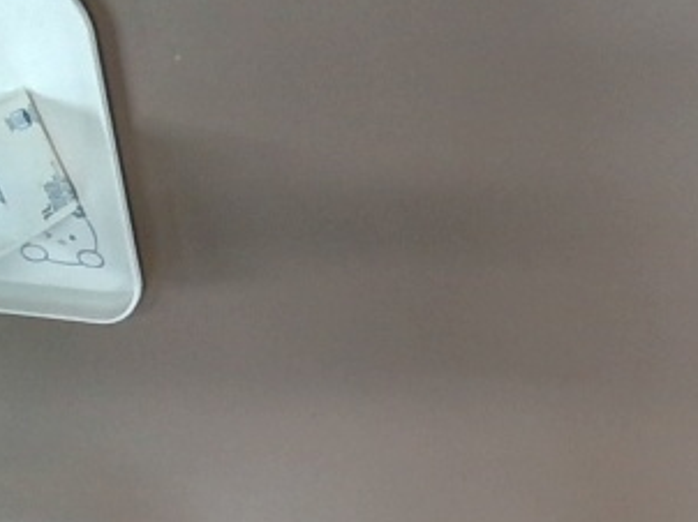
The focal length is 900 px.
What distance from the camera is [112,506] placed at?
72.9 centimetres

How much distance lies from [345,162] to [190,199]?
0.350 ft

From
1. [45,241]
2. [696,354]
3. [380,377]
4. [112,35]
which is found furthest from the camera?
[45,241]

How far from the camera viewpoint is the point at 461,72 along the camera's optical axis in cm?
49.6

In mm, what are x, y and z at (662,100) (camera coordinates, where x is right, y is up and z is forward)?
(164, 85, 464)

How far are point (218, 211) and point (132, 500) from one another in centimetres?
27.0

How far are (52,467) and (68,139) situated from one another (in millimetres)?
279

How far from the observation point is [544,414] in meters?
0.56

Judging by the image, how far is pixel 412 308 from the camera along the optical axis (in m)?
0.56

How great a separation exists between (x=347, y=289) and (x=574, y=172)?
0.537 ft

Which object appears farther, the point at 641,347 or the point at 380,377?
the point at 380,377

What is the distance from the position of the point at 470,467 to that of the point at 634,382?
13.4cm

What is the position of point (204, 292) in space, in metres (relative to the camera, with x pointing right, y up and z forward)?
(-0.092, -0.022, 0.613)

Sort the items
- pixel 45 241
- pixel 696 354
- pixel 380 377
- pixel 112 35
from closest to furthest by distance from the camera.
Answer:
pixel 696 354, pixel 112 35, pixel 380 377, pixel 45 241

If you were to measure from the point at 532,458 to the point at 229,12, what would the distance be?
1.075ft

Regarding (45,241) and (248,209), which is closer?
(248,209)

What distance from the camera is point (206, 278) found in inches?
23.92

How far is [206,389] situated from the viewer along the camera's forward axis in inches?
25.47

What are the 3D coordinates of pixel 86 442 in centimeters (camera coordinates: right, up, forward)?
(-19.6, -13.9, 70.7)

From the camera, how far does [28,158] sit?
0.57 m

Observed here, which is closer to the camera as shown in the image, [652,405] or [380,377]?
[652,405]

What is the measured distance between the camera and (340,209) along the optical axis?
0.55 metres

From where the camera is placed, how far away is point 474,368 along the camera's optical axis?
1.862 feet
